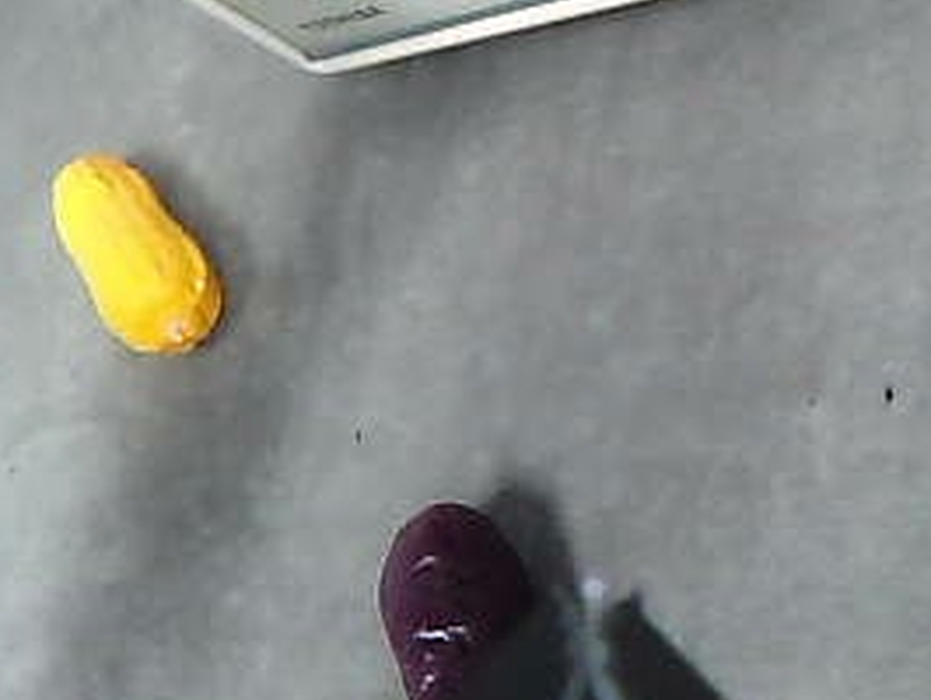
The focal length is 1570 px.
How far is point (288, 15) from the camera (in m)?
0.57
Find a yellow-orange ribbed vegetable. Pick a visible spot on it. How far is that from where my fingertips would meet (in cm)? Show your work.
Where the fingertips would meet: pixel (600, 632), depth ≈ 13.4 cm
Yellow-orange ribbed vegetable: pixel (159, 295), depth ≈ 62.3 cm
Forward = object depth - fingertip depth = 62.3 - 13.4 = 48.9 cm
Right of the fingertips ≈ -17.5 cm
Down from the fingertips ≈ -3.9 cm
Total distance = √(forward² + right² + down²) = √(48.9² + (-17.5)² + (-3.9)²) = 52.1 cm
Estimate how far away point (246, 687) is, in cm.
57.1
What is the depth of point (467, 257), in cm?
57.3
